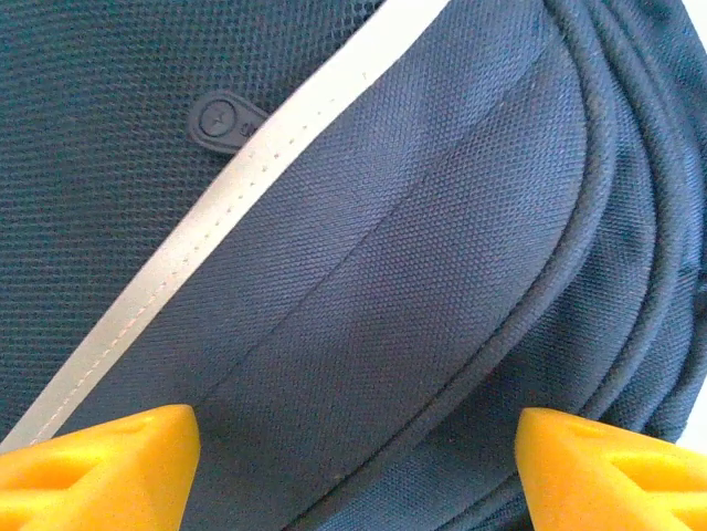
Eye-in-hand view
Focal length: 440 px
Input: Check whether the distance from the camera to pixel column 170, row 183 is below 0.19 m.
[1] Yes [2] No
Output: [1]
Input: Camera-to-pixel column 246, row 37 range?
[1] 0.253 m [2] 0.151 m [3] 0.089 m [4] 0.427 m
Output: [3]
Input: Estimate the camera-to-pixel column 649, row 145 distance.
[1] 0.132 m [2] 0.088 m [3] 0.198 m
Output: [2]
